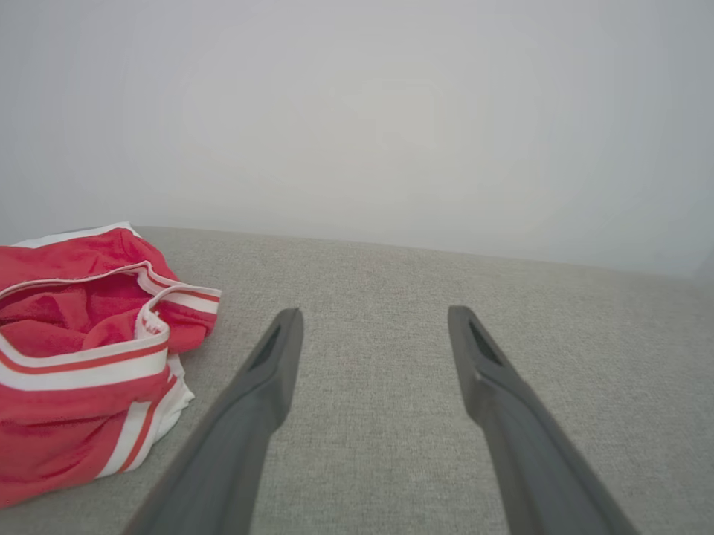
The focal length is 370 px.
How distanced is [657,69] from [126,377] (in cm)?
64.1

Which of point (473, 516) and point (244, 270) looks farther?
point (244, 270)

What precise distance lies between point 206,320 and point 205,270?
10.1cm

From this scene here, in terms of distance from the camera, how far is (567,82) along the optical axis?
0.439 metres

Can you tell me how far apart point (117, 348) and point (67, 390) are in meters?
0.025

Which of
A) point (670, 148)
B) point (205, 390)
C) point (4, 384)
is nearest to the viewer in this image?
point (4, 384)

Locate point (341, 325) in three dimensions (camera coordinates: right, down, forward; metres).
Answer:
(-0.011, 0.042, 0.269)

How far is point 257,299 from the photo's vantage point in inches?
11.55

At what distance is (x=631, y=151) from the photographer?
497 millimetres

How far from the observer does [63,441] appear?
0.165m

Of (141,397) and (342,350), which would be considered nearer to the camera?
(141,397)

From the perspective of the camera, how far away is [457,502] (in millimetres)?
176

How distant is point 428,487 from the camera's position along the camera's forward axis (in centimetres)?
18.2

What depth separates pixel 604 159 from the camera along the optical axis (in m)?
0.502

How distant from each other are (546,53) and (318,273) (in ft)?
1.274

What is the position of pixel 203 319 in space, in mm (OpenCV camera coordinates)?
(-95, 32, 232)

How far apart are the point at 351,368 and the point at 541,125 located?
0.429 m

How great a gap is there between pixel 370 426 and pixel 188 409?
0.104m

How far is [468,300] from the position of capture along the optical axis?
296 millimetres

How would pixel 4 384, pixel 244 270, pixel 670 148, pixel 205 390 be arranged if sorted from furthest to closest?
pixel 670 148 → pixel 244 270 → pixel 205 390 → pixel 4 384

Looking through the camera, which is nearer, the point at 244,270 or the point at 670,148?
the point at 244,270

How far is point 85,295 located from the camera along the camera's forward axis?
243 millimetres

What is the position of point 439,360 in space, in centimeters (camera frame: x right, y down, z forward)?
(5.5, 6.2, 24.3)
